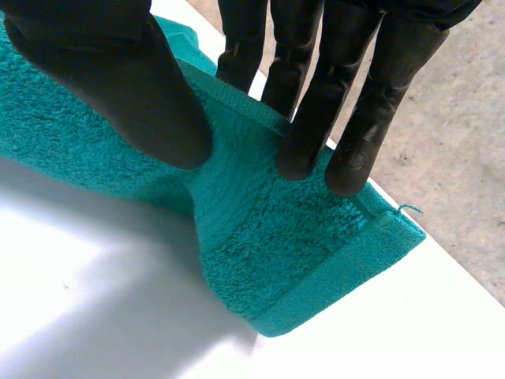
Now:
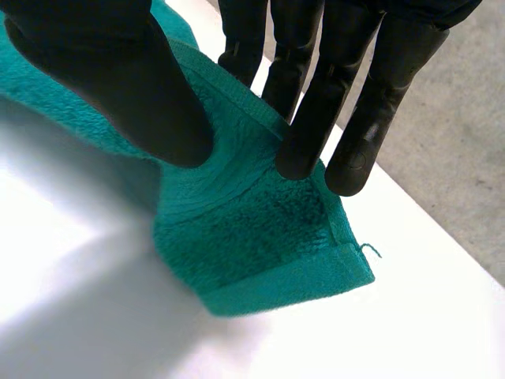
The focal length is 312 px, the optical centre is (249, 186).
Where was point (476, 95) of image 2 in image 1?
[494, 136]
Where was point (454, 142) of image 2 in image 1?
[473, 182]
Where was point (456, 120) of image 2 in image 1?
[475, 160]
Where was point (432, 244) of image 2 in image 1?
[454, 286]
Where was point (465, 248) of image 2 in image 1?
[488, 290]
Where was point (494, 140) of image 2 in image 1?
out of view
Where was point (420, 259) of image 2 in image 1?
[444, 303]
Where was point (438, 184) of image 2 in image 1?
[457, 223]
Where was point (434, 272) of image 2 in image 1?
[459, 318]
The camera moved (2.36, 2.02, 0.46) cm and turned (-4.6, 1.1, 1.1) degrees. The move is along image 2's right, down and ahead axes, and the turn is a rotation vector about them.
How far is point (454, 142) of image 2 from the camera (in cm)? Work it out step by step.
Match in image 1: (473, 182)
Lens distortion: small
Corrected for the turn = (473, 182) rotated by (4.6, -1.1, -1.1) degrees = (465, 153)
Parallax in x = 465 − 454 = 11 px
Pixels from centre = 465 − 249 = 216 px
Depth = (focal length × move right − pixels from centre × move ahead) / parallax = (312 × 2.36 − 216 × 0.46) / 11 = (736.32 − 99.36) / 11 = 636.96 / 11 = 57.9 cm
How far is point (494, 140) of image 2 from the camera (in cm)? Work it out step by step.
Match in image 1: out of view, so can't triangulate
Depth ≈ 54.4 cm
